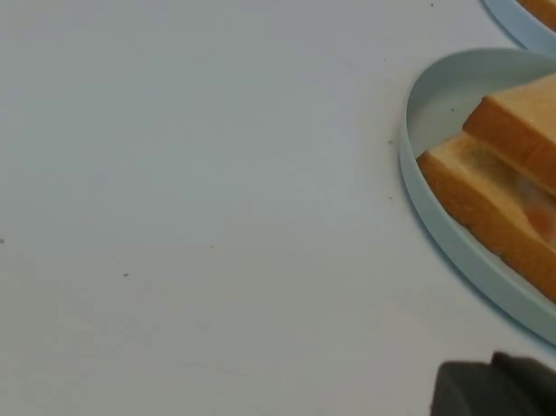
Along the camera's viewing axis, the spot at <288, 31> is 40.7 cm out.
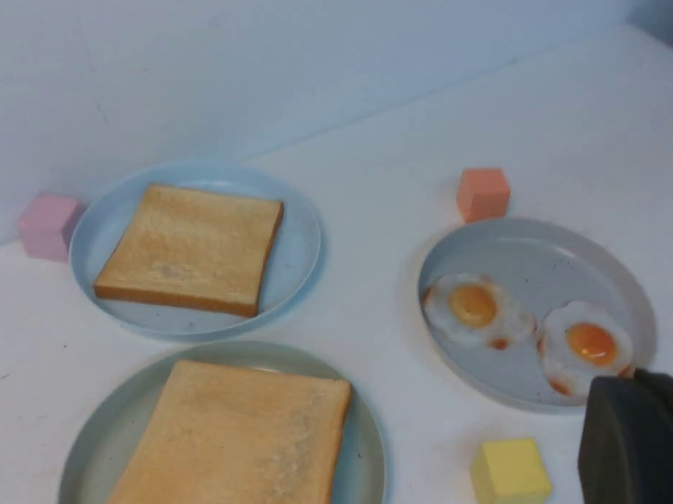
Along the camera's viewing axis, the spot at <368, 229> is 56.9 cm out.
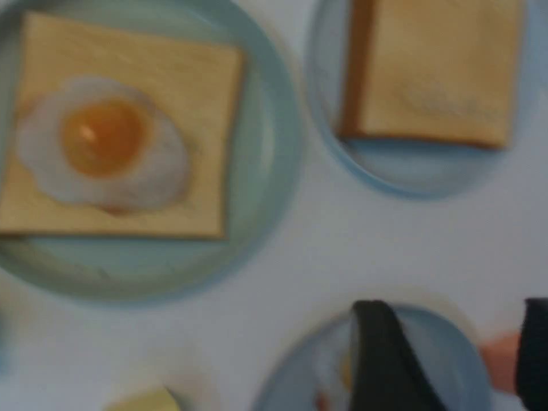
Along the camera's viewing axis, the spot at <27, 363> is 25.9 cm out.
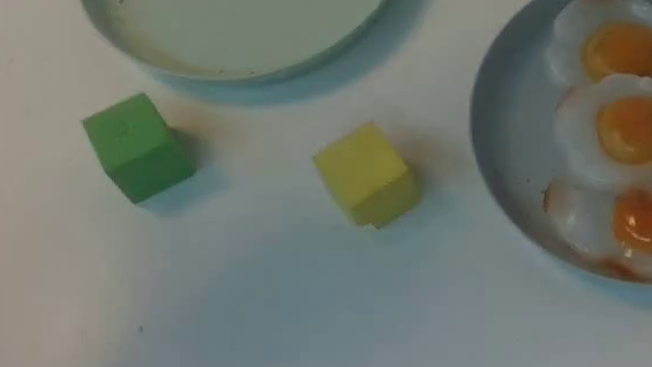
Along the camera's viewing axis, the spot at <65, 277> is 54.8 cm out.
